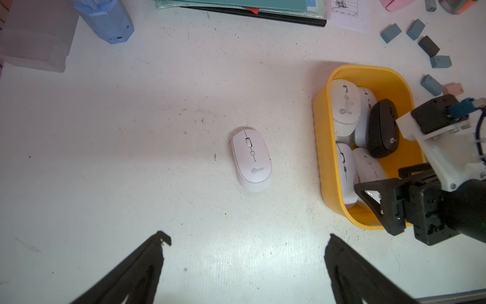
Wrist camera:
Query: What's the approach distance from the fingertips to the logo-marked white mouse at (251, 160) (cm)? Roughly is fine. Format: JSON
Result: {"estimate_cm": 17}
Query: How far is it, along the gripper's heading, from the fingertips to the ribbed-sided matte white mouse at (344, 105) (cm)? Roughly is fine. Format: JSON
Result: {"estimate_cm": 22}
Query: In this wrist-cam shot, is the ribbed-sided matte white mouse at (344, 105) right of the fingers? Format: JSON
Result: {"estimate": true}
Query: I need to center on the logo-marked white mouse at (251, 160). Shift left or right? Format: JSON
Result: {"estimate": "right"}
